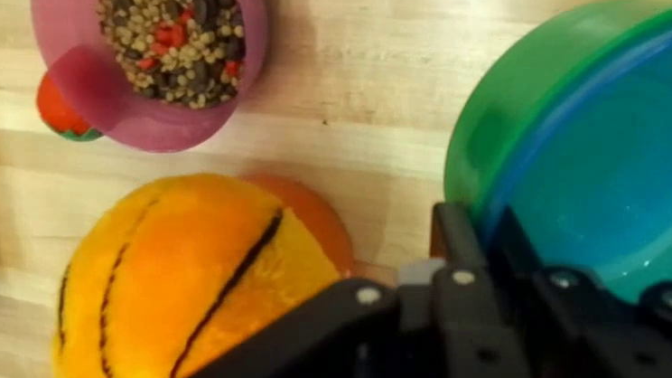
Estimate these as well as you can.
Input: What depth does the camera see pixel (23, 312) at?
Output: 51.1 cm, roughly.
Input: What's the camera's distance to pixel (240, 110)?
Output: Pixel (240, 110) sits about 36.5 cm away.
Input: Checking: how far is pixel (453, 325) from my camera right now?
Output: Depth: 10.4 cm.
